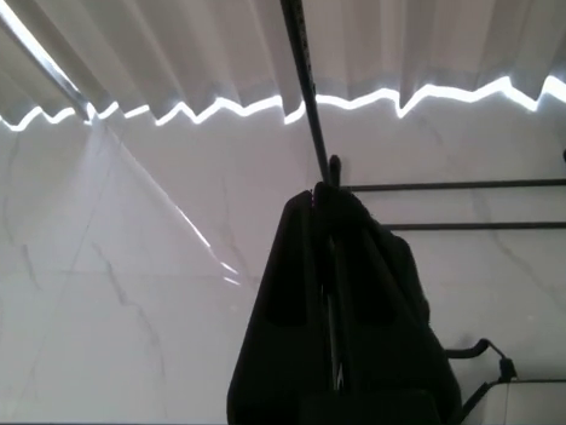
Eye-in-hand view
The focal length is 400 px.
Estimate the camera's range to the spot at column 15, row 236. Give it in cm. 141.1 cm
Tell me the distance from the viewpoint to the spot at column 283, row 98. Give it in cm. 141.6 cm
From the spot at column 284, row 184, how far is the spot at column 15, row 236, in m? 0.995 m
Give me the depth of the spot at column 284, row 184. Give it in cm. 131.5 cm
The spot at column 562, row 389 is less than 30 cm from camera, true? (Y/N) N
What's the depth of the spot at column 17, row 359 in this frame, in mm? 1169 mm
